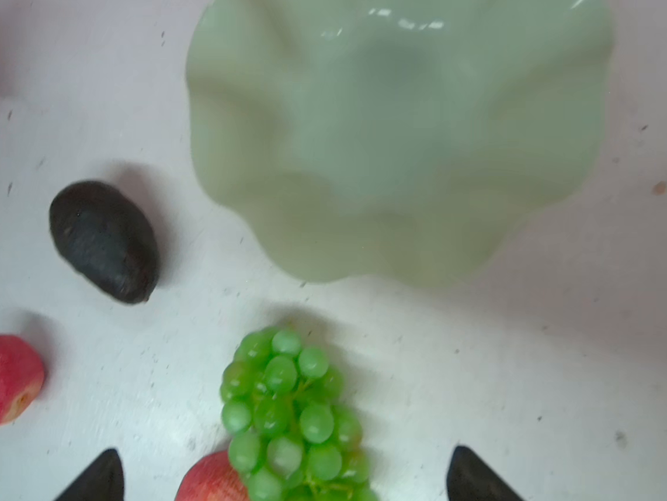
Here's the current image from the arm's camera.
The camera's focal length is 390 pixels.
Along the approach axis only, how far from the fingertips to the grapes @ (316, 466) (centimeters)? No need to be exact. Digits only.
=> 7
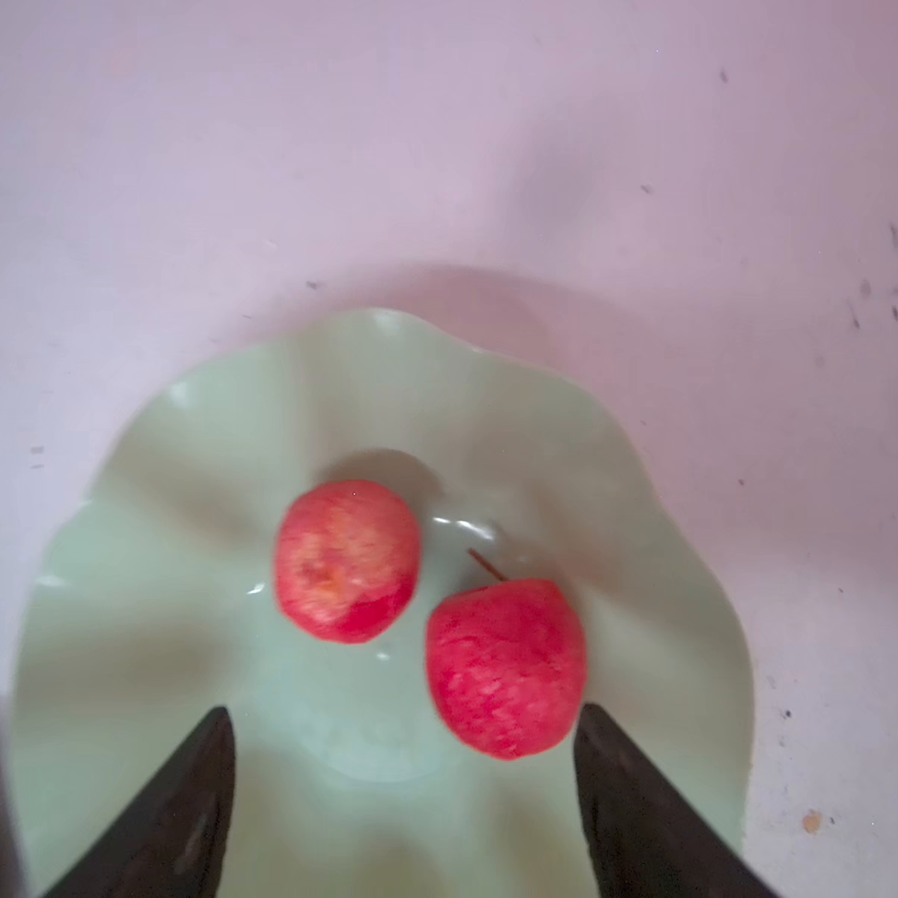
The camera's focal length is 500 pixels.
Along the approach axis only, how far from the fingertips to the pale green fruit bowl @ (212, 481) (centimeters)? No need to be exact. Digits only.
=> 10
